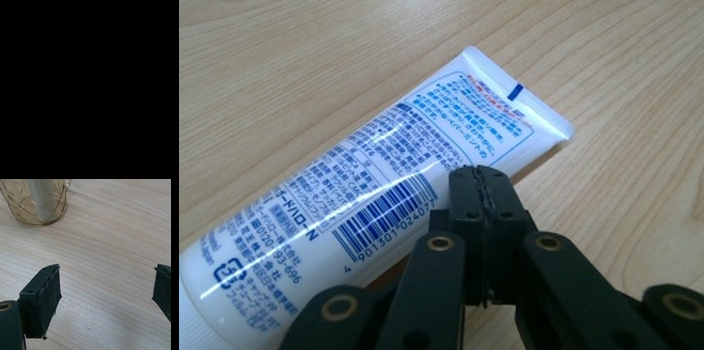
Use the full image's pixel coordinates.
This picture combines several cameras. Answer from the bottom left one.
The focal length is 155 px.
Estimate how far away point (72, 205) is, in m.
0.22
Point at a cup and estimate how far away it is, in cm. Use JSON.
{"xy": [35, 200], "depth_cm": 16.5}
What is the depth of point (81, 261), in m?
0.17
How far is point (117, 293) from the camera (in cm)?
14.7
